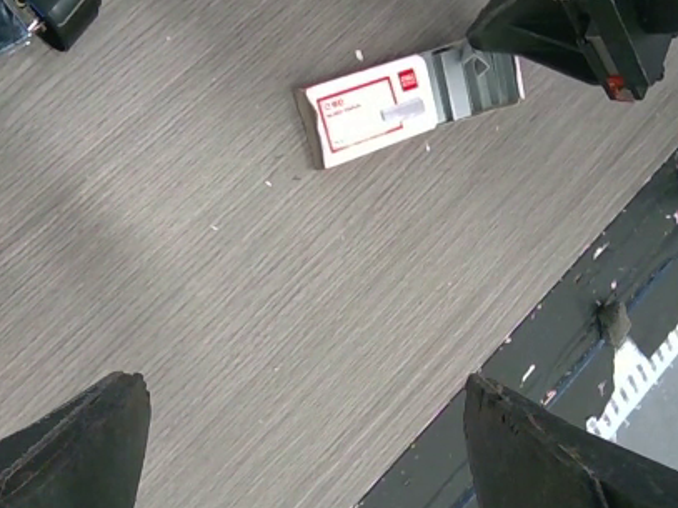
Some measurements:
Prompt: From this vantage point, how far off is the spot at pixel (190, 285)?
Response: roughly 307 mm

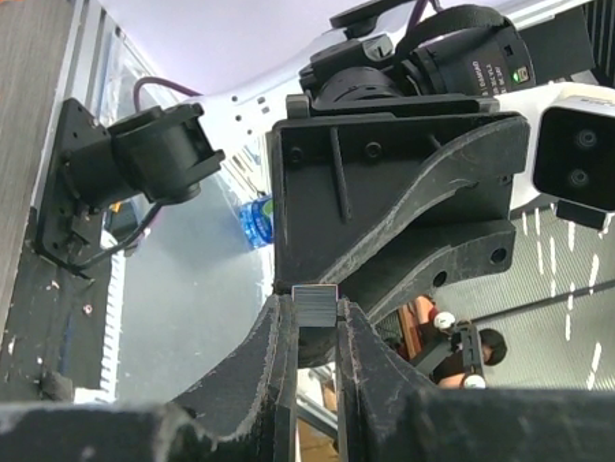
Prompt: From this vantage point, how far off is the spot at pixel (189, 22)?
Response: roughly 777 mm

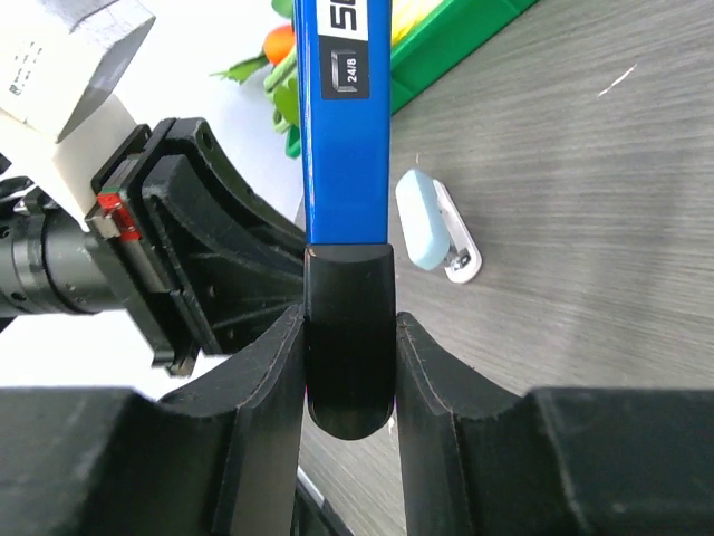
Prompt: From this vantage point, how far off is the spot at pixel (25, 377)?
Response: roughly 550 mm

